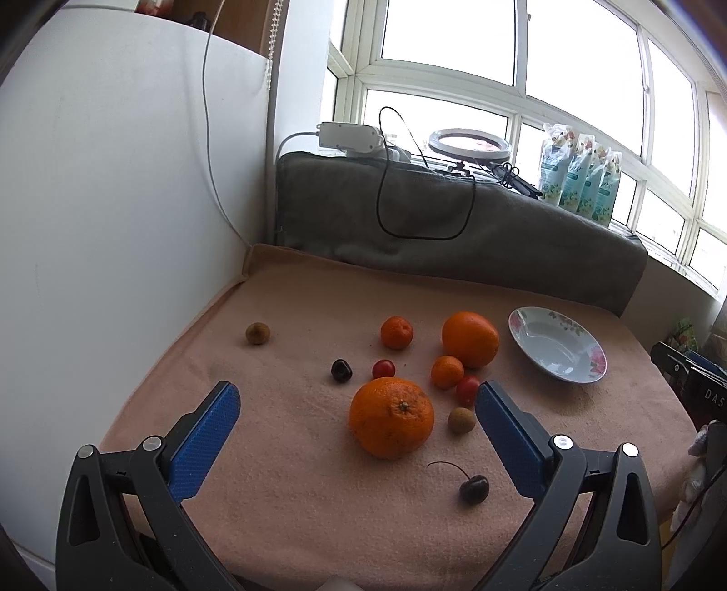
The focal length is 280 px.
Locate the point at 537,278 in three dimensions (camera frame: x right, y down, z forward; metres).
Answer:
(0.350, -0.045, 0.463)

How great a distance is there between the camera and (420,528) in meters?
0.157

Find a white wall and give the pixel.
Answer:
(113, 204)

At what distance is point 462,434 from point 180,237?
37.4 cm

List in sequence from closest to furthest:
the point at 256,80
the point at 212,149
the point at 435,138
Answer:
the point at 212,149 < the point at 256,80 < the point at 435,138

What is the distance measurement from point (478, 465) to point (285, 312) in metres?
0.309

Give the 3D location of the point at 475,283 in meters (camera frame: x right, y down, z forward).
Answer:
(0.216, -0.034, 0.486)

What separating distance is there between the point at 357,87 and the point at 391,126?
0.235m

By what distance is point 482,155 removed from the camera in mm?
595

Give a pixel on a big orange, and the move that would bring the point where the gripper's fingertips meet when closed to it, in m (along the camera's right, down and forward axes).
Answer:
[391,418], offset (0.026, 0.055, 0.072)

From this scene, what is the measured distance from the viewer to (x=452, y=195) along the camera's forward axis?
0.419m

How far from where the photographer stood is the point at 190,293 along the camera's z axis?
31.7 centimetres

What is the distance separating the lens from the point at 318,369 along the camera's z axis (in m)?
0.300

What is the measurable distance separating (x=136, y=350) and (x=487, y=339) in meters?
0.393

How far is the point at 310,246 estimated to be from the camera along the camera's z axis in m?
0.505

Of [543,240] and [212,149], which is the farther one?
[543,240]

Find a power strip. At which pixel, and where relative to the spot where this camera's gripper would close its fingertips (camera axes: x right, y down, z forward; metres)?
(349,136), offset (-0.015, -0.324, 0.295)

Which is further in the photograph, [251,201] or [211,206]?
[251,201]

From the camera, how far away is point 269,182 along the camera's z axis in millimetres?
457

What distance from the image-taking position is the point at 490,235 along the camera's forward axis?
0.427 metres
